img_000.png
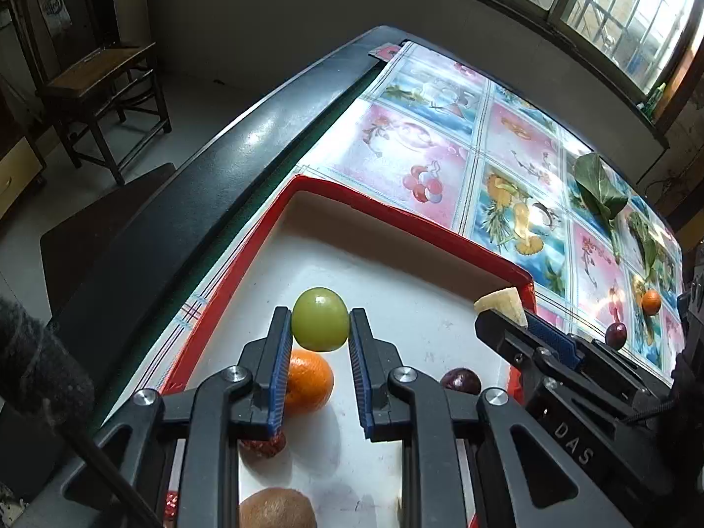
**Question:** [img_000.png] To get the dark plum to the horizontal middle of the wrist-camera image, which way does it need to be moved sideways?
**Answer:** left

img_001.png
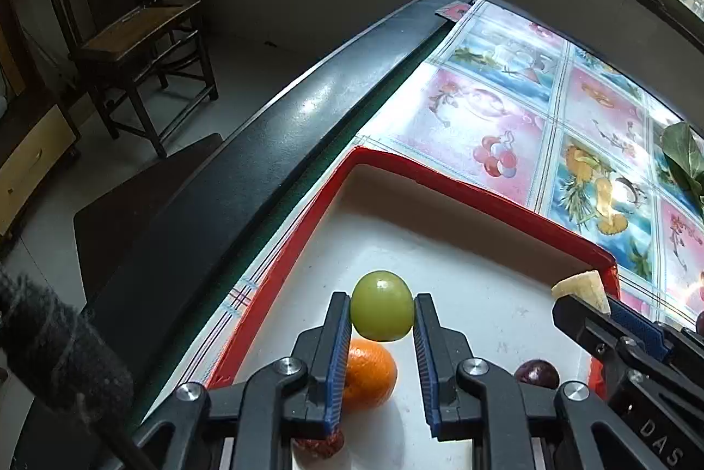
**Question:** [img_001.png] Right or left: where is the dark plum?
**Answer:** right

